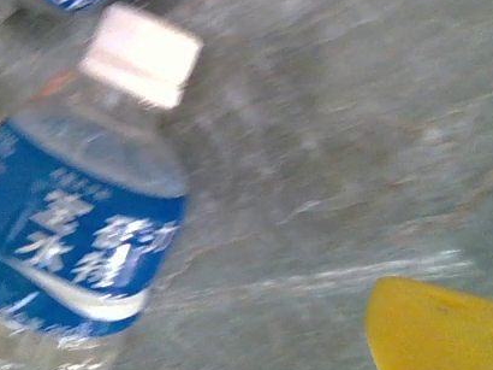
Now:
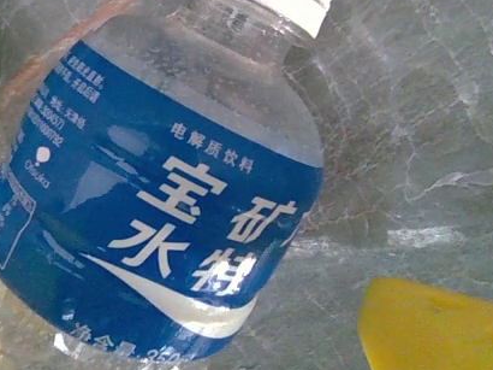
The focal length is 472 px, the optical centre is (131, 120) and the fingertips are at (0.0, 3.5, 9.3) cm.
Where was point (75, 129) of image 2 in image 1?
out of view
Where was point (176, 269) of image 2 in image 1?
[63, 267]
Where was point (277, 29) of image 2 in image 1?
[144, 104]
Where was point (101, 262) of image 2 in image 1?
[12, 263]
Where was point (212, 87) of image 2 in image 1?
[90, 144]
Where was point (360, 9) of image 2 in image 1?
[229, 80]
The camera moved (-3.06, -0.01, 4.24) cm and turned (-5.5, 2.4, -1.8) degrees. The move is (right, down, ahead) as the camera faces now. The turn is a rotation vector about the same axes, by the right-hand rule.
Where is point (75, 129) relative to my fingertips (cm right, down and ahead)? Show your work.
Match in image 1: out of view, so can't triangulate
Depth by eye ≈ 8.0 cm
Right of the camera = (x − centre x) × depth / focal length = (75 − 131) × 8.0 / 472 = -0.9 cm
Down from the camera = (y − centre y) × depth / focal length = (129 − 120) × 8.0 / 472 = 0.2 cm
Offset = (right, down, depth) − fingertips = (-0.9, 0.2, 8.0) − (0.0, 3.5, 9.3) = (-0.9, -3.3, -1.3) cm
If I closed now, would that point be between the fingertips? no
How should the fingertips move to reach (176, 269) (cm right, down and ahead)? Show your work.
Match in image 1: (63, 267)
Lens distortion: small
Without the rotation = (63, 267) rotated by (5.5, -2.4, 1.8) degrees = (41, 217)
Parallax in x = 41 − 176 = -135 px
Pixels from centre = 41 − 131 = -90 px
Depth = (focal length × move right − pixels from centre × move ahead) / parallax = (472 × (-3.06) − (-90) × 4.24) / (-135) = (-1444.32 − (-381.6)) / (-135) = -1062.72 / (-135) = 7.9 cm
Right of the camera = (x − centre x) × depth / focal length = (176 − 131) × 7.9 / 472 = 0.8 cm
Down from the camera = (y − centre y) × depth / focal length = (269 − 120) × 7.9 / 472 = 2.5 cm
Offset = (right, down, depth) − fingertips = (0.8, 2.5, 7.9) − (0.0, 3.5, 9.3) = (0.8, -1.0, -1.4) cm
If I closed now, would that point be between the fingertips? maybe
